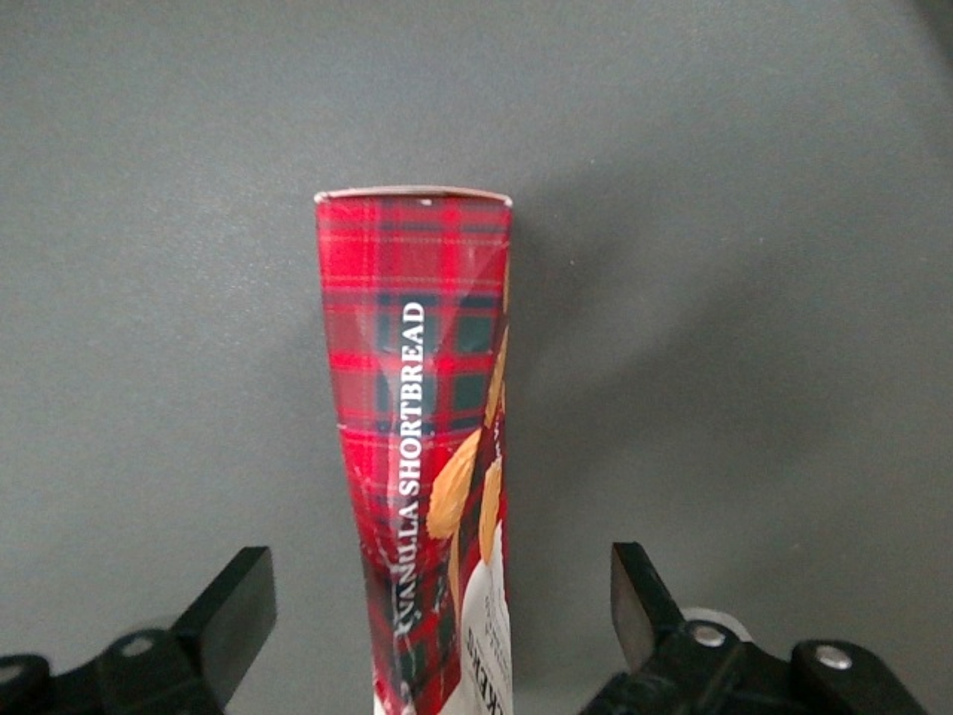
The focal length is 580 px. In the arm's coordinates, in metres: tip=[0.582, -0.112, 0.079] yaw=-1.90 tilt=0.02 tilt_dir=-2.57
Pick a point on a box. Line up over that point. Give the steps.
Box: pixel (425, 447)
Spot straight below the gripper: (438, 550)
Error right in the picture: about 0.000 m
Error up in the picture: about 0.042 m
Picture right, in the arm's axes = (cos(yaw), sin(yaw)) = (cos(-1.90), sin(-1.90)) = (-0.323, -0.946)
Picture up, in the arm's axes = (-sin(yaw), cos(yaw)) = (0.946, -0.323)
Move = error right * picture right + error up * picture up = 0.000 * (-0.323, -0.946) + 0.042 * (0.946, -0.323) = (0.040, -0.014) m
Target = tip + move = (0.582, -0.112) + (0.040, -0.014) = (0.622, -0.126) m
Distance to move = sqrt(0.040^2 + (-0.014)^2) = 0.042 m
Lined up to begin with (within 0.02 m)? 0.042 >= 0.02, so no
